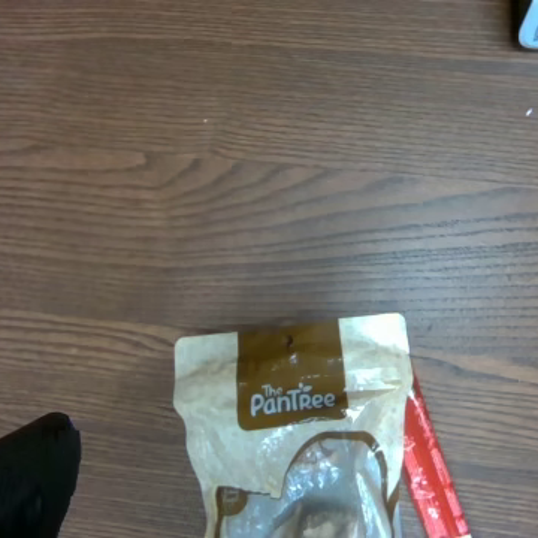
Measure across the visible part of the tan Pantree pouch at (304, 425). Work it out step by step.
Real size ≈ 14.2 cm
Edge pixels: (186, 425), (402, 425)
Size in the image = 402 - 186 = 216 px
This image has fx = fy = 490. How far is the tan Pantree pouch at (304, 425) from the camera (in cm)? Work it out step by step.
Distance = focal length * real size / size in the image = 490 * 14.2 / 216 = 32.2 cm
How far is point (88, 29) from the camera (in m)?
0.363
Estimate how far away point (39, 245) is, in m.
0.347
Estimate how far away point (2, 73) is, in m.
0.361
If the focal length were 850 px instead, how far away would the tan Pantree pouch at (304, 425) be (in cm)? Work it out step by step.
Distance = focal length * real size / size in the image = 850 * 14.2 / 216 = 55.9 cm
